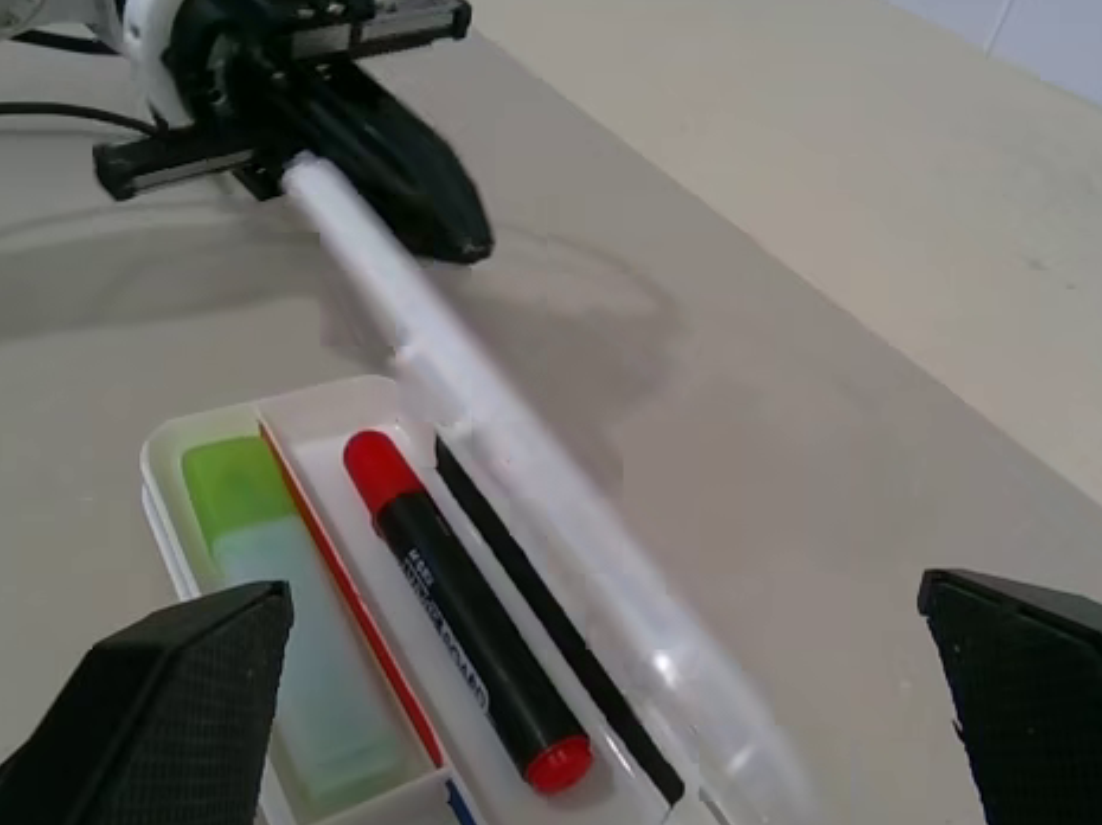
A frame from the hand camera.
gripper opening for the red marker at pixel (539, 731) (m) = 0.018
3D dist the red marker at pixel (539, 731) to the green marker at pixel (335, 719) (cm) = 5.5
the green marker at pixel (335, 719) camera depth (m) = 0.245
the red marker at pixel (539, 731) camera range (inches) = 9.0
